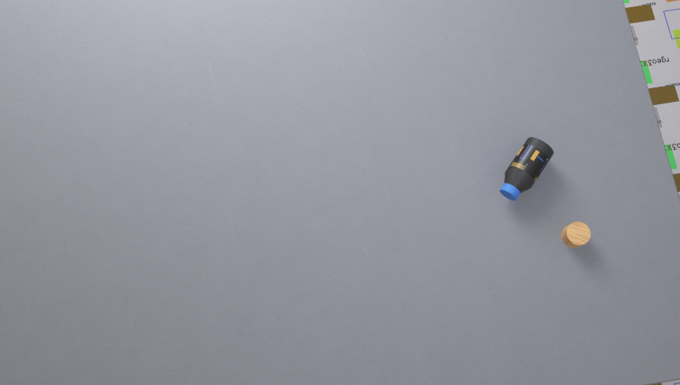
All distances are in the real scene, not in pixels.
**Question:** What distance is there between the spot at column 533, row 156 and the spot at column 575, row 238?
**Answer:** approx. 145 millimetres

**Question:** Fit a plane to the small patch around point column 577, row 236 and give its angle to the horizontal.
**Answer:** approx. 0°

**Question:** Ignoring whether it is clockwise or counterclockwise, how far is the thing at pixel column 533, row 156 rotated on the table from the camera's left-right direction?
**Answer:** approx. 55°

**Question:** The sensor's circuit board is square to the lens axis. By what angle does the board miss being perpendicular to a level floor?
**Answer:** approx. 76°

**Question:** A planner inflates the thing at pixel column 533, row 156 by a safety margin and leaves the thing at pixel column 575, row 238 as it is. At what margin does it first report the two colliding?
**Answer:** approx. 83 millimetres

